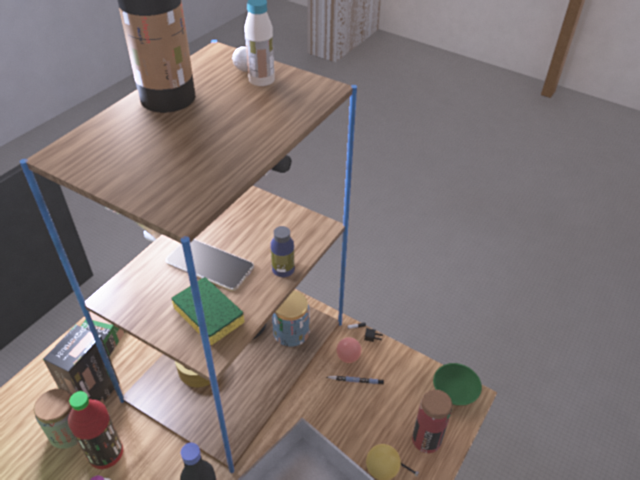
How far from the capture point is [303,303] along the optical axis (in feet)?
4.397

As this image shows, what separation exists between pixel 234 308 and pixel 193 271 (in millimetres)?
265

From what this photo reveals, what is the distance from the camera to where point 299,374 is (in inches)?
52.71

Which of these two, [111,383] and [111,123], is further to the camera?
[111,383]

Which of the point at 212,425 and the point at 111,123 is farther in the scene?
the point at 212,425

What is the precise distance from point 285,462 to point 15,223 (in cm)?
153.2

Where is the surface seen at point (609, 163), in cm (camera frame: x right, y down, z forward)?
(158.4, -41.9, 331.2)

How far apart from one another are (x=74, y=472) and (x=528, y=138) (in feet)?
9.896

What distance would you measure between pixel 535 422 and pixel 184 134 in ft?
6.002

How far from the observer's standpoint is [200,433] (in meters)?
1.236

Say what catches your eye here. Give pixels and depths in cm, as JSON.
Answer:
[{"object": "jar", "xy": [431, 421], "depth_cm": 113.4}, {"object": "bowl", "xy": [458, 383], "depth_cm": 133.8}]

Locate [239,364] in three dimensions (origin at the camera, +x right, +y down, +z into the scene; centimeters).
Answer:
(-18.0, 27.9, 135.5)

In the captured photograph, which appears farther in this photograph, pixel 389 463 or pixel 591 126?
pixel 591 126

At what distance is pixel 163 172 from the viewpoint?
83.5cm

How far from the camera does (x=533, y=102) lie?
3.743m

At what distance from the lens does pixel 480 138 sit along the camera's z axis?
11.363 feet

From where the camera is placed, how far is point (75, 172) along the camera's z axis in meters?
0.833

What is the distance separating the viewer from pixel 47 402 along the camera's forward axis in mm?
1169
